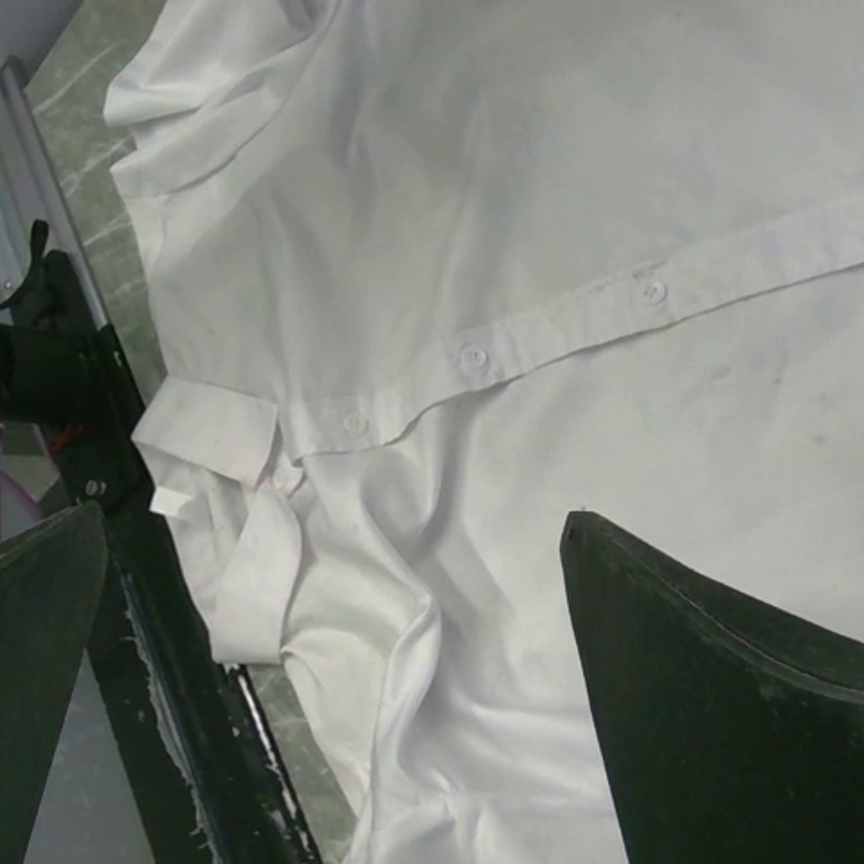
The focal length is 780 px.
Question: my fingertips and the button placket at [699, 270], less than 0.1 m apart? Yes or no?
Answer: no

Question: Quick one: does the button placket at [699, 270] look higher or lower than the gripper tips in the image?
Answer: higher

